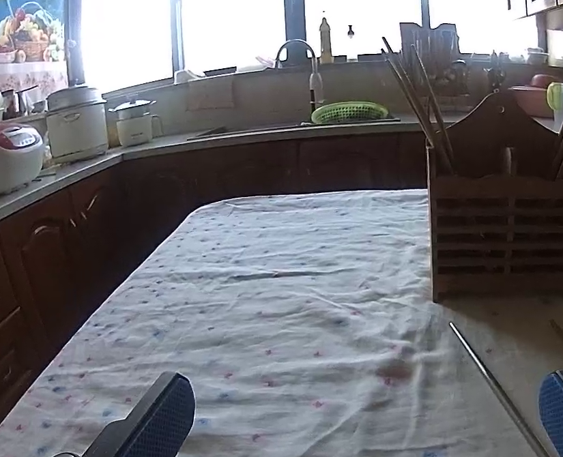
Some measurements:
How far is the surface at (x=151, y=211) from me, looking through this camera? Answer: 160.6 centimeters.
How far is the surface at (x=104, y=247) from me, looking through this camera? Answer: 140.8 centimeters.
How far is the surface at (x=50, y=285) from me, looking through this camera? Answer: 110.9 centimeters.
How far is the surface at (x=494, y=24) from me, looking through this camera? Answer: 180.0 centimeters.
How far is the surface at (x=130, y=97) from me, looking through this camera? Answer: 213.0 centimeters.
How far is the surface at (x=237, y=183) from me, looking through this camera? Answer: 152.3 centimeters.
